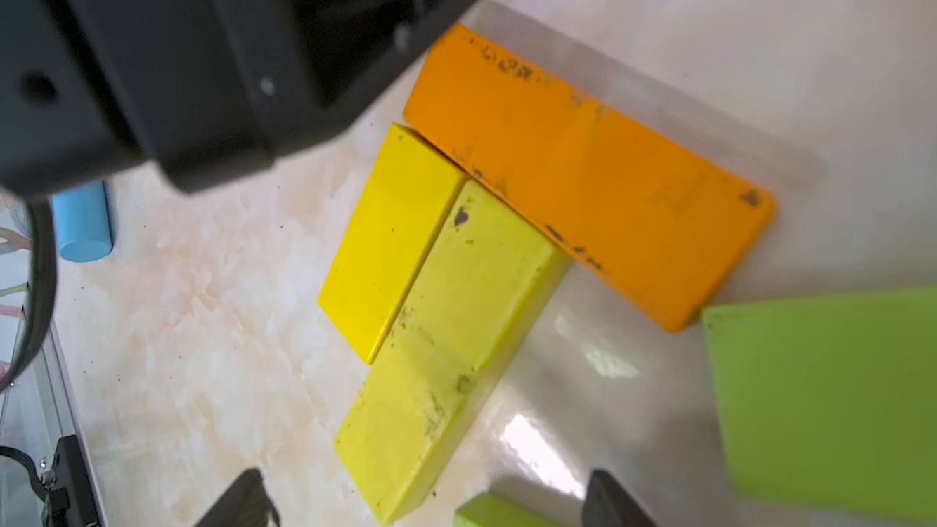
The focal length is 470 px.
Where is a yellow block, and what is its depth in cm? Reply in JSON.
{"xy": [492, 272], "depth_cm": 11.1}
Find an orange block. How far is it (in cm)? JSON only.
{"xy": [651, 216], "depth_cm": 8.9}
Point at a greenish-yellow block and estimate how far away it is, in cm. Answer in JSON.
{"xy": [933, 403], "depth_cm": 6.5}
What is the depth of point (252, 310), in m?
0.205
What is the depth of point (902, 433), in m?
0.067
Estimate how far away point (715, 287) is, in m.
0.084
